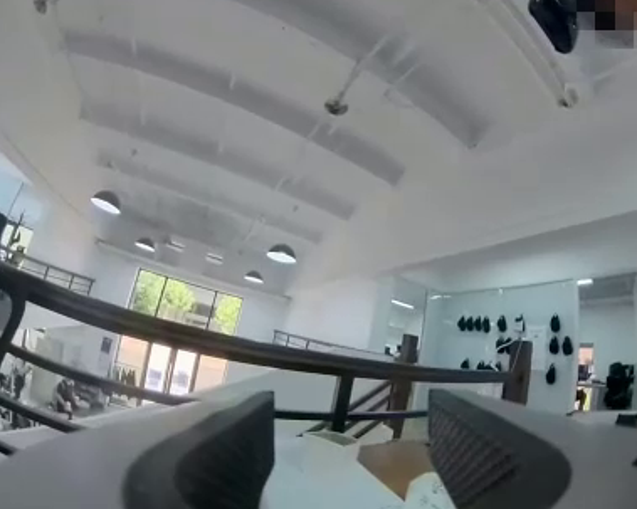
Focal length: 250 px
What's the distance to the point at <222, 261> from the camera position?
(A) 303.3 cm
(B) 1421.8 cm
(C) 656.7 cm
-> (C)
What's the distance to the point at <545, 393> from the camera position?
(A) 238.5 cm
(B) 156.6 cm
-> (A)
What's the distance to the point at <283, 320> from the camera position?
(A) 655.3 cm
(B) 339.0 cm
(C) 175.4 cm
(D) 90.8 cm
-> (A)
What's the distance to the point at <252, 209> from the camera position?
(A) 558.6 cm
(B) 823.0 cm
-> (A)
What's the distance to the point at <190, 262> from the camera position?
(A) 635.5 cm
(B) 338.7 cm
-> (A)
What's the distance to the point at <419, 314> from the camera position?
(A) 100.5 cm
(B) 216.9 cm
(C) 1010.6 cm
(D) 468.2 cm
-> (D)
